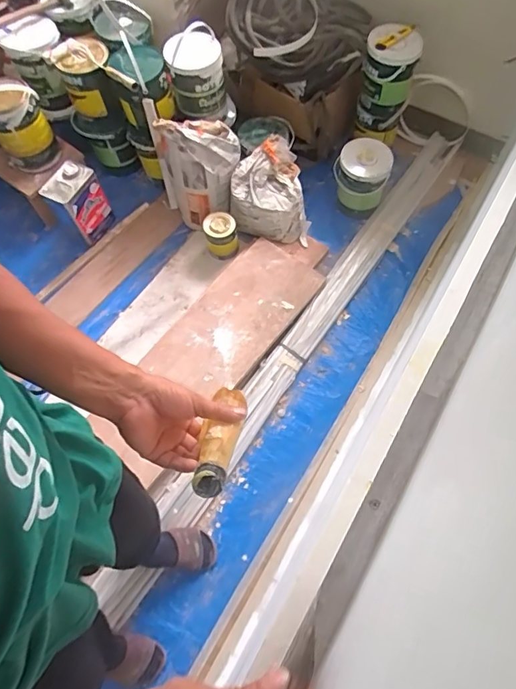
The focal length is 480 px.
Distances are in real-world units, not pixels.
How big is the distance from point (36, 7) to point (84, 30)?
0.19 meters

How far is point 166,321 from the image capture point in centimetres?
151.0

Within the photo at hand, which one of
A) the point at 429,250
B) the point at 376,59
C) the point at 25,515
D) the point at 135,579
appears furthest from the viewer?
the point at 429,250

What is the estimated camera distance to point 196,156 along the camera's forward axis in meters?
1.49

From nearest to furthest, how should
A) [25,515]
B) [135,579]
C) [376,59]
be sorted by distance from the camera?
[25,515]
[135,579]
[376,59]

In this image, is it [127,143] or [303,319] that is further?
[127,143]

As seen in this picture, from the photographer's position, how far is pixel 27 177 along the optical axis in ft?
5.58

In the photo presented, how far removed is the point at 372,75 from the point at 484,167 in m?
0.55

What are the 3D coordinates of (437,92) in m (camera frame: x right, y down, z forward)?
(0.590, -0.827, 1.550)

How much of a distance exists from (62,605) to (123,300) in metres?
1.18

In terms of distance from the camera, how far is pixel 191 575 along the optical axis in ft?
4.35

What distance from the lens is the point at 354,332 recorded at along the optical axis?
155.0 centimetres

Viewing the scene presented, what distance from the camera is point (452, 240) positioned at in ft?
5.53

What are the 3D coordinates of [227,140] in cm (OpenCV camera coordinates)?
(-9.3, -64.7, 154.7)

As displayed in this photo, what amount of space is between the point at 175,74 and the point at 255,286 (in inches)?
27.48

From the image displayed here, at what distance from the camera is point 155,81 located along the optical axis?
1.56 m

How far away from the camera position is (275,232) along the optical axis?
65.20 inches

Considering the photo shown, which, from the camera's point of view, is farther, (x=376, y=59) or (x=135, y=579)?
(x=376, y=59)

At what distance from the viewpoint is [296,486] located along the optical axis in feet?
4.62

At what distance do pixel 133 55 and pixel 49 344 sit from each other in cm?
134.1

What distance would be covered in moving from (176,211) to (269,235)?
0.37 m

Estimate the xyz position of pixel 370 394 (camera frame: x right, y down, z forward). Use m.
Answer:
(0.341, 0.150, 1.430)

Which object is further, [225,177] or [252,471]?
[225,177]
